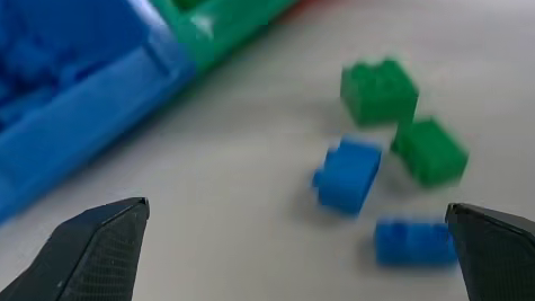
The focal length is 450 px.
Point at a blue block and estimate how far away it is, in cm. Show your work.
Pixel: (344, 180)
Edges: (323, 164), (371, 184)
Apparent size = √((371 − 323)² + (184 − 164)²) = 52 px
Real size ≈ 2.4 cm
Depth = focal length × real size ÷ apparent size = 450 × 2.4 ÷ 52 = 20.8 cm
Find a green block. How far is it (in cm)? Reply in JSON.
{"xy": [434, 158], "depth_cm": 20.2}
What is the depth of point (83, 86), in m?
0.20
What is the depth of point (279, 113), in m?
0.25
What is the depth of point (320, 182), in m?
0.20
